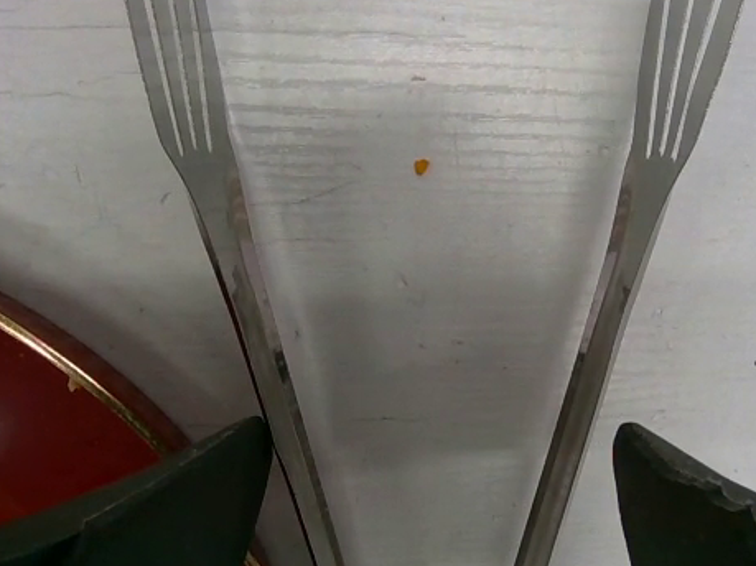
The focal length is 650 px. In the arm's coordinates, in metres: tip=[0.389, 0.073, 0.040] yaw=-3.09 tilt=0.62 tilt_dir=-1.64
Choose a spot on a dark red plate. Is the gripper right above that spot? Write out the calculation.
Dark red plate: pixel (43, 422)
Spot straight below the gripper: (434, 402)
Offset right in the image ~ -0.097 m
Offset up in the image ~ -0.001 m
Image right, in the arm's axes = (cos(yaw), sin(yaw)) = (cos(-3.09), sin(-3.09)) = (-0.999, -0.052)
Image up, in the arm's axes = (-sin(yaw), cos(yaw)) = (0.052, -0.999)
Move = offset right * image right + offset up * image up = -0.097 * (-0.999, -0.052) + (-0.001) * (0.052, -0.999) = (0.097, 0.006) m
Target = tip + move = (0.389, 0.073) + (0.097, 0.006) = (0.486, 0.079) m
Length of the move = sqrt(0.097**2 + 0.006**2) = 0.097 m
Lined up (within 0.02 m)? 0.097 >= 0.02, so no
